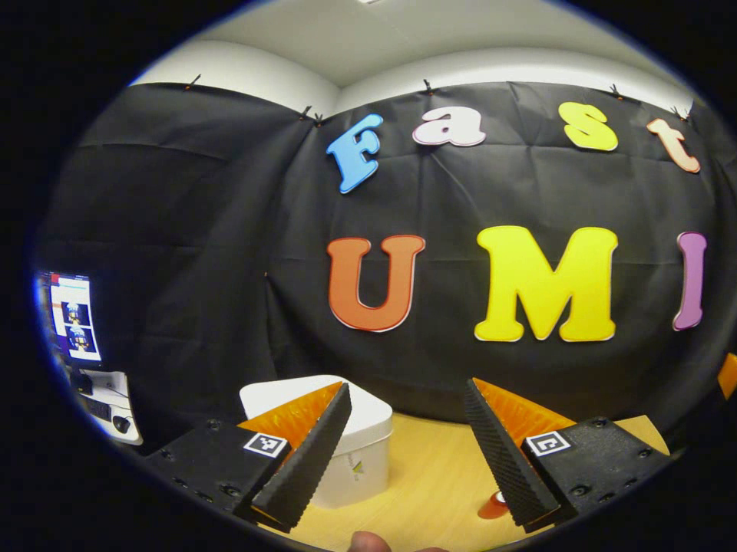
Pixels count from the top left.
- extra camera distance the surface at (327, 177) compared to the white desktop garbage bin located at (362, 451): 23.3 in
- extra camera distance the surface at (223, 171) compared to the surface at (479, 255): 7.9 in
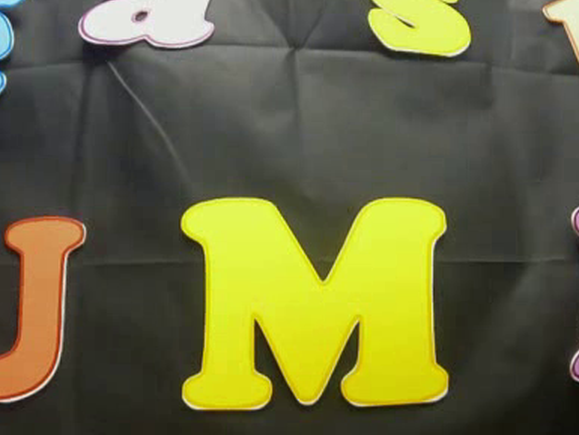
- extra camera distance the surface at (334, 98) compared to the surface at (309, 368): 4.2 in
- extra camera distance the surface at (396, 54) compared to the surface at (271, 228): 3.7 in
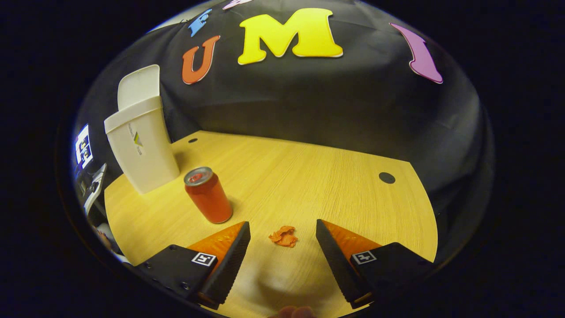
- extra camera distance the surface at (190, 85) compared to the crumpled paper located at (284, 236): 12.3 in
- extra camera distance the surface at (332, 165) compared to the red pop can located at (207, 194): 8.5 in
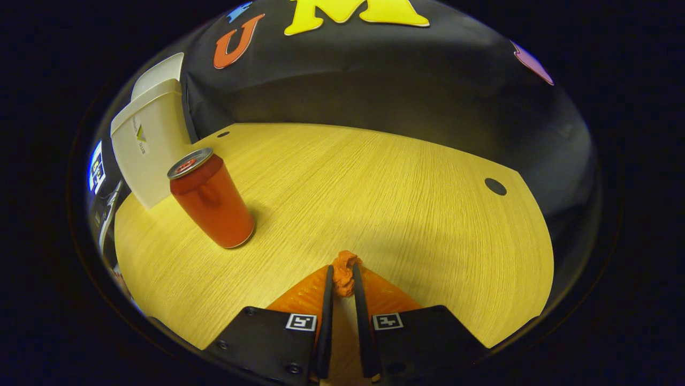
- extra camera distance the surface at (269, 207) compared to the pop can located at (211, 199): 3.8 in
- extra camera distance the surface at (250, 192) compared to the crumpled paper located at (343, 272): 4.2 in
